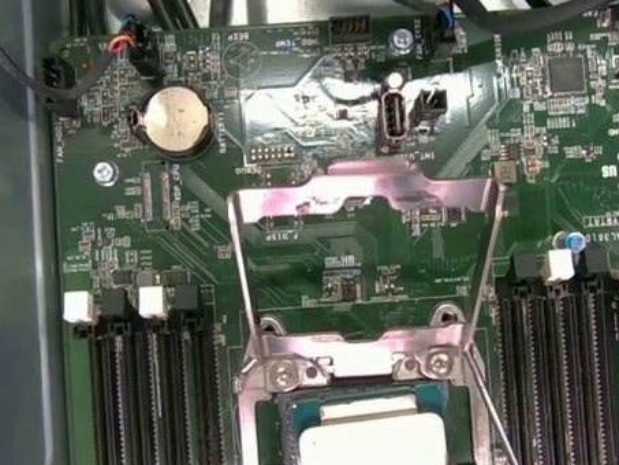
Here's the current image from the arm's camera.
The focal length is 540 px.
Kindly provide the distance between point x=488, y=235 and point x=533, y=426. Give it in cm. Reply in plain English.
The estimated distance from point x=533, y=426 to point x=488, y=235 is 6.0 centimeters.
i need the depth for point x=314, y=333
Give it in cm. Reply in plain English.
From the lens, point x=314, y=333 is about 16.6 centimeters away.
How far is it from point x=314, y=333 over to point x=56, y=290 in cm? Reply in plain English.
Taking depth into account, point x=314, y=333 and point x=56, y=290 are 8.0 centimeters apart.
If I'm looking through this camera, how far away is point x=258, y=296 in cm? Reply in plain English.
The distance from the camera to point x=258, y=296 comes out to 16.8 centimeters.
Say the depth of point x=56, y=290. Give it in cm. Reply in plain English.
Seen from the camera, point x=56, y=290 lies at a depth of 16.8 centimeters.
